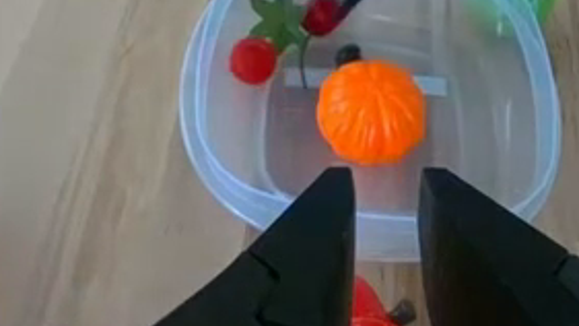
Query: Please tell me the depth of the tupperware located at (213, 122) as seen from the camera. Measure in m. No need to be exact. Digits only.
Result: 0.34
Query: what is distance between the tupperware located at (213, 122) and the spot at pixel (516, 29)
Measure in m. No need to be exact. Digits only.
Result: 0.17
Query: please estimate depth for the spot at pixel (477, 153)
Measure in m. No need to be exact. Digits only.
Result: 0.34
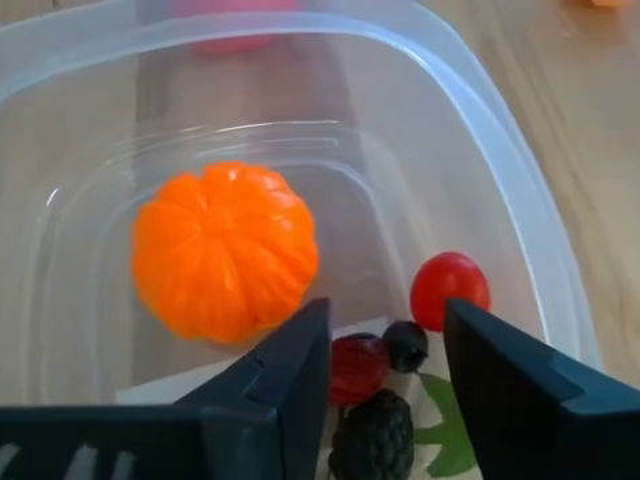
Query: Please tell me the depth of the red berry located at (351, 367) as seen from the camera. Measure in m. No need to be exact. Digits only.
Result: 0.12
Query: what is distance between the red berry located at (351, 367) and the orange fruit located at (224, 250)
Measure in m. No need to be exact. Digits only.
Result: 0.05
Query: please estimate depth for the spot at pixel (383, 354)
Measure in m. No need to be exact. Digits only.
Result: 0.13
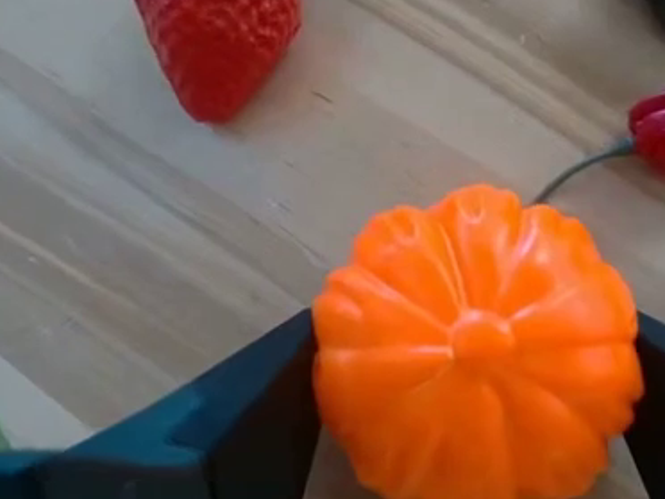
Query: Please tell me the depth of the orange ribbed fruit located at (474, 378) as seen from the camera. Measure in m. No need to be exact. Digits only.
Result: 0.08
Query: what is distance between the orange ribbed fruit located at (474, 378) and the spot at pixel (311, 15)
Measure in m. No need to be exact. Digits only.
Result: 0.09
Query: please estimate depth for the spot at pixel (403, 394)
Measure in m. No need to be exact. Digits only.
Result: 0.08
